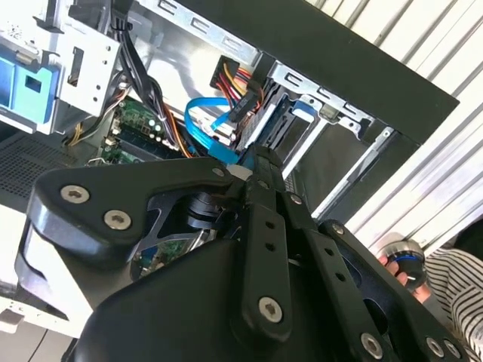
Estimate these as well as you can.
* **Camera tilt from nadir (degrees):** 34°
